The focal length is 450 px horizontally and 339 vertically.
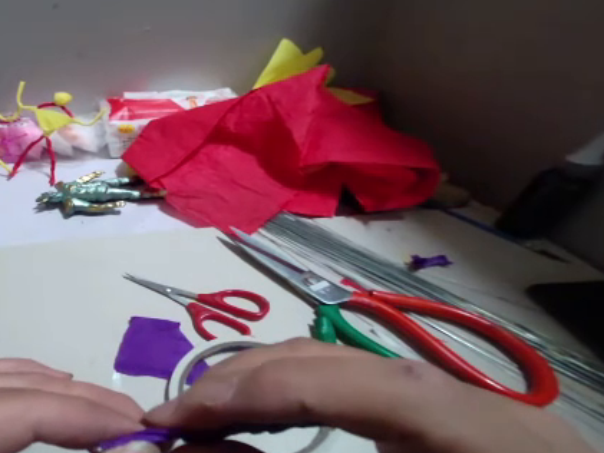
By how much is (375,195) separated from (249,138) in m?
0.137

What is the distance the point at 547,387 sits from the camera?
12.85 inches

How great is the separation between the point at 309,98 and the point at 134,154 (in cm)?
17.8

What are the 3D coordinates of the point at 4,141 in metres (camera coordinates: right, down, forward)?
(-0.327, -0.136, 0.441)

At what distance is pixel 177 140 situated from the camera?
0.451 m

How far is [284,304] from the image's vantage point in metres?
0.426

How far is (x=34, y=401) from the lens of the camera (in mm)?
106

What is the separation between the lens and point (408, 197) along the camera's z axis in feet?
1.446

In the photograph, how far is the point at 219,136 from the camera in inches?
18.20

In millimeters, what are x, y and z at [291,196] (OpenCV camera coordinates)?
(-10, -38, 467)

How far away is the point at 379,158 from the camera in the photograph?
0.444m

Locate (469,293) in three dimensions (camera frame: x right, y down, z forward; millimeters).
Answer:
(103, 61, 392)

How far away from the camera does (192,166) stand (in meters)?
0.450

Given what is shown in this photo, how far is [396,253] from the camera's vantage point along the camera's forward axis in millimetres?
413
